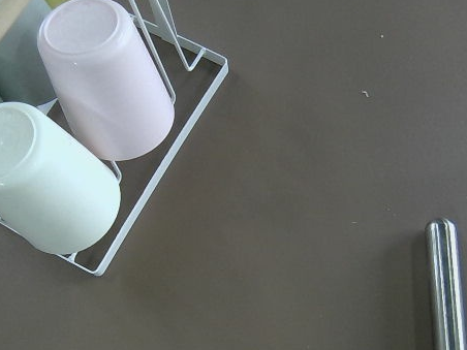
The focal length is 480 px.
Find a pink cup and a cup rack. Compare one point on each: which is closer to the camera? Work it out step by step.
Pink cup: pixel (113, 95), depth ≈ 29.3 cm
Cup rack: pixel (124, 224), depth ≈ 41.1 cm
Comparison: 29.3 < 41.1
Closer to the camera: pink cup
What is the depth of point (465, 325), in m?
0.376
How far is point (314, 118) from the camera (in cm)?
43.6
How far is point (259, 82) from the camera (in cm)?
44.7
